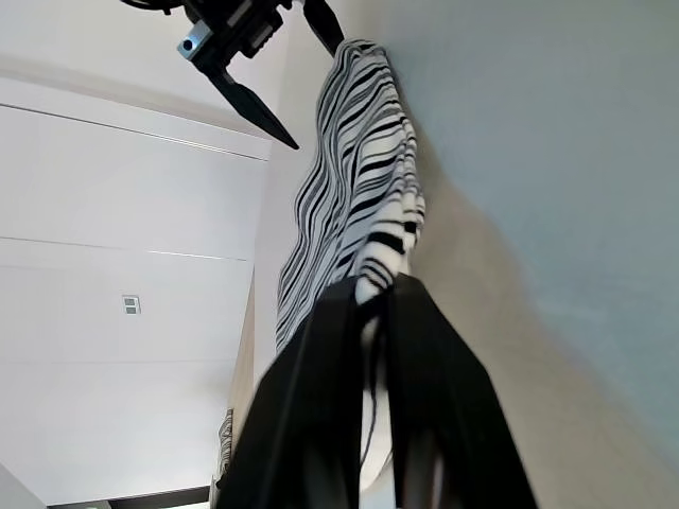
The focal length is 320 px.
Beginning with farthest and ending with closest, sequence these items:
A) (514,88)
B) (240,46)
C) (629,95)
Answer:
(240,46) → (514,88) → (629,95)

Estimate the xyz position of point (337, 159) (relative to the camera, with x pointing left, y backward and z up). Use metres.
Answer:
(0.007, -0.182, 0.063)

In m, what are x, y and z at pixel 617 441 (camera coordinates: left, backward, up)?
(-0.068, -0.081, -0.043)

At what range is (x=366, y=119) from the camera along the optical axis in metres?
0.16

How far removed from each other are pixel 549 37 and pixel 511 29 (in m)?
0.02

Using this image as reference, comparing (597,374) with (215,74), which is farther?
(215,74)

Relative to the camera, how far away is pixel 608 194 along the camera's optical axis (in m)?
0.09

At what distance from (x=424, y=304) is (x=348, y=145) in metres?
0.13

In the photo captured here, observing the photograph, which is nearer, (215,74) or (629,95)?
(629,95)

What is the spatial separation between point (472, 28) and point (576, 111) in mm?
72

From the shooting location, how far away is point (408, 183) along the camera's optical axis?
122 millimetres

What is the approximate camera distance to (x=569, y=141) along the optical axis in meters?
0.10

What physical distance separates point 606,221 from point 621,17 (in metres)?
0.06

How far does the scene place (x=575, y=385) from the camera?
9.1 centimetres

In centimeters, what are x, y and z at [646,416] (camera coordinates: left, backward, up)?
(-7.1, -7.6, -3.5)

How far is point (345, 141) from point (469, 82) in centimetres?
6.7

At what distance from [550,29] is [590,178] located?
5.6cm

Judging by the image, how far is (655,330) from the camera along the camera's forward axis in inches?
3.01

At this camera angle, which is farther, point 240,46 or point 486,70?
point 240,46

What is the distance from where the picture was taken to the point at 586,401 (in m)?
0.09

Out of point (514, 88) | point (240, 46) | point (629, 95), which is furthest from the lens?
point (240, 46)

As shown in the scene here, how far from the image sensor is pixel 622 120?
0.281 ft

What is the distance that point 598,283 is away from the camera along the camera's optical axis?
88mm
